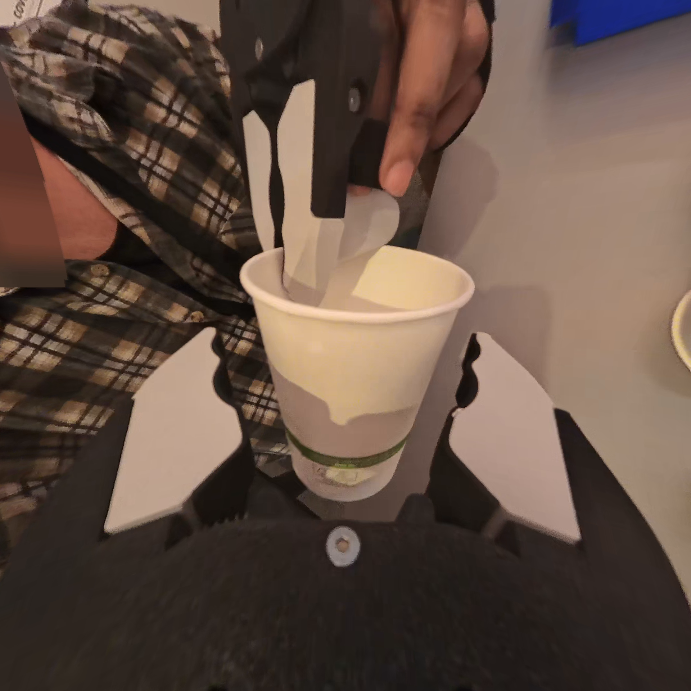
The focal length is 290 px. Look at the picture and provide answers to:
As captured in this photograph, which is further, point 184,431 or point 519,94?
point 519,94

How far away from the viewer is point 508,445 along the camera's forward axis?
0.072 metres

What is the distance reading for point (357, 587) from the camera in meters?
0.044

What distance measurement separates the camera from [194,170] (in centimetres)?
27.5

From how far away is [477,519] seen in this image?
0.209 ft

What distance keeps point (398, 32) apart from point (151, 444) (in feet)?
0.509

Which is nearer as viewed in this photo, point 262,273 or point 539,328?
point 262,273

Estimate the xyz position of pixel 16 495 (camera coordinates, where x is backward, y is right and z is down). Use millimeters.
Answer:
(-223, -253, 115)

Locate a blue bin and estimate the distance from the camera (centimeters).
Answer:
[617, 18], 22.6 centimeters

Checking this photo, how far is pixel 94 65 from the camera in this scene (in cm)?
22.4

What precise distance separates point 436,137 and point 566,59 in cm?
23.7

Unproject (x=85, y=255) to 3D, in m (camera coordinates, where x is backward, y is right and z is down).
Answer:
(-0.238, -0.213, -0.074)

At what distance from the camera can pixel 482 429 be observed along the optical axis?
7.6 cm

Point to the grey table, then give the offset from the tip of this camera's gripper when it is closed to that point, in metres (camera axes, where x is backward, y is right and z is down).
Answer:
[560,224], offset (-0.088, 0.172, -0.088)

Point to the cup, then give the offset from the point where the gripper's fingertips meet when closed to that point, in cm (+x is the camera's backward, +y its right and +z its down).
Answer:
[358, 358], offset (5.4, 0.4, 1.3)

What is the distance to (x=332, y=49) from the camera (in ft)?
0.277

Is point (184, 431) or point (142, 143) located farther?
point (142, 143)

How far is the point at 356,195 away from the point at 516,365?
93mm

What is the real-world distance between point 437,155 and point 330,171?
0.292 meters

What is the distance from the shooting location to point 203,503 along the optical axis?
6.1cm
